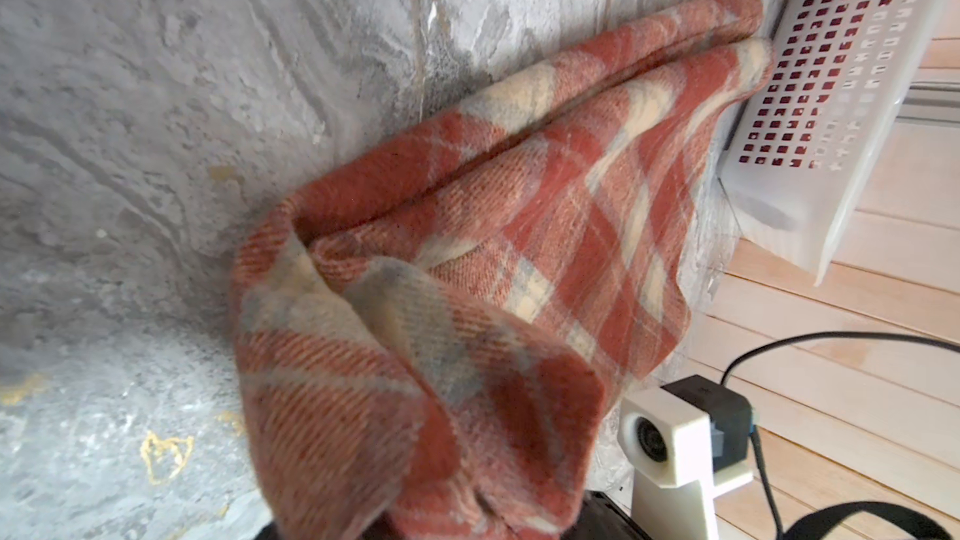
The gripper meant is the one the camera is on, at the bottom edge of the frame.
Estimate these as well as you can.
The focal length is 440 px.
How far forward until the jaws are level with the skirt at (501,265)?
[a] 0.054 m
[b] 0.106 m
b
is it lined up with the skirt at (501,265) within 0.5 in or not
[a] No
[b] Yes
a
